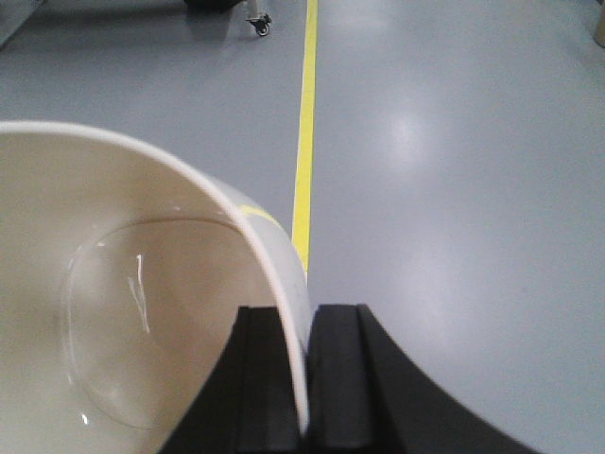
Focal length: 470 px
Q: Do you think the point at (x=357, y=232) or the point at (x=257, y=338) is closer to the camera?
A: The nearer one is the point at (x=257, y=338).
Q: From the point at (x=572, y=340), how far is the point at (x=603, y=256)? Round it.
A: Close to 0.3 meters.
Q: Tell me the distance from the viewpoint to the point at (x=302, y=220). Round it.
A: 1.4 meters from the camera.
Q: What's the camera's distance to the point at (x=578, y=55)? Round it.
A: Estimated at 2.0 meters.
